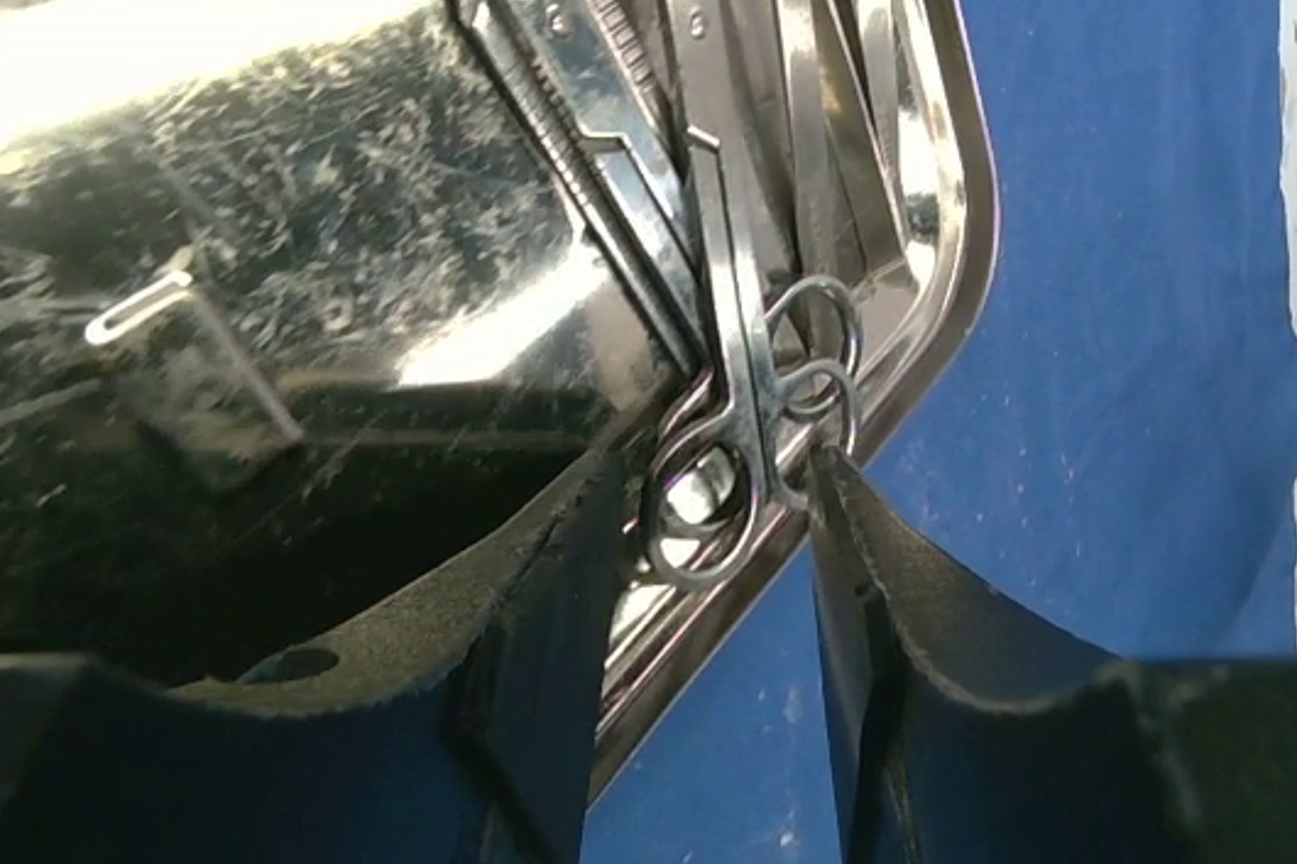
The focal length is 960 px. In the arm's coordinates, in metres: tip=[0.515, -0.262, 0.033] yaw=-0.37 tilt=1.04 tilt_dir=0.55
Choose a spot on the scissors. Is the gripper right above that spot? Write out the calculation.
Scissors: at (732, 412)
Where the gripper would land: (667, 444)
Offset right in the image ≈ 0.014 m
Offset up in the image ≈ 0.003 m
Image right, in the arm's axes = (cos(yaw), sin(yaw)) = (cos(-0.37), sin(-0.37)) = (0.932, -0.362)
Image up, in the arm's axes = (-sin(yaw), cos(yaw)) = (0.362, 0.932)
Move = offset right * image right + offset up * image up = 0.014 * (0.932, -0.362) + 0.003 * (0.362, 0.932) = (0.014, -0.002) m
Target = tip + move = (0.515, -0.262) + (0.014, -0.002) = (0.529, -0.264) m
Length of the move = sqrt(0.014^2 + (-0.002)^2) = 0.014 m
Lined up (within 0.02 m)? 0.014 < 0.02, so yes
